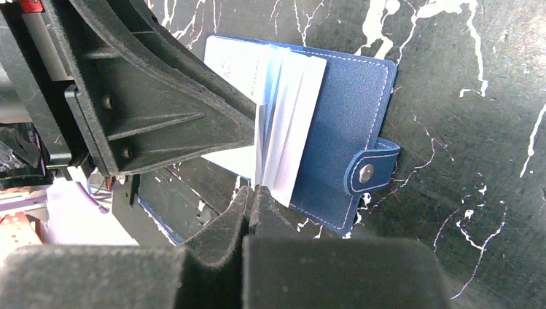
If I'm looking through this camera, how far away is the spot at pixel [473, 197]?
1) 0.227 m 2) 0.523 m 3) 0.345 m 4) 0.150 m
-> 4)
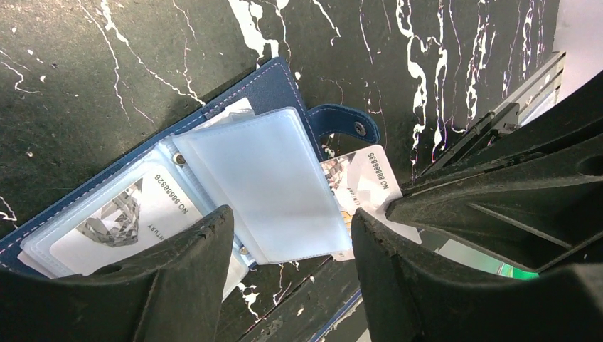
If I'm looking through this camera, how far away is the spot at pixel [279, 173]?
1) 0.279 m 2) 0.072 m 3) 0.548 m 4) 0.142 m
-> 4)
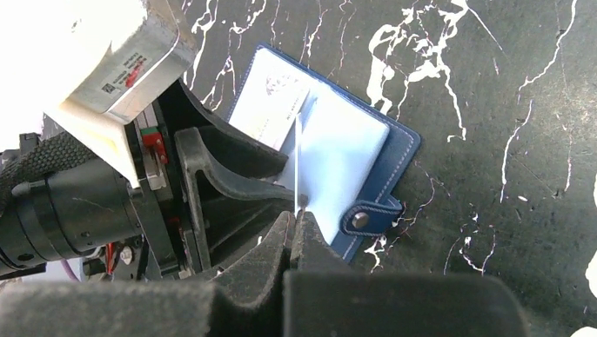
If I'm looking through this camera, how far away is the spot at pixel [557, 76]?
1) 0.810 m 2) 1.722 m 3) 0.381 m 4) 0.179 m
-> 4)
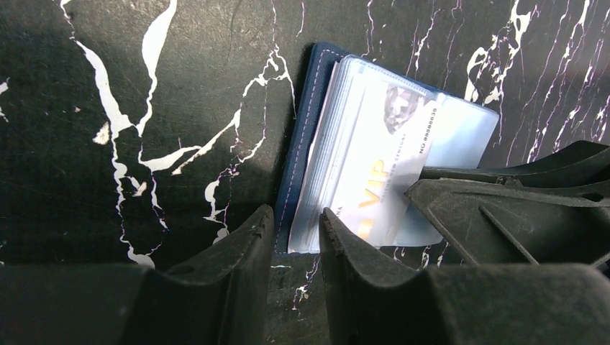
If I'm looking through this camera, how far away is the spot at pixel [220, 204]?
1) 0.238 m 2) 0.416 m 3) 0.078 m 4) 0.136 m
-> 4)
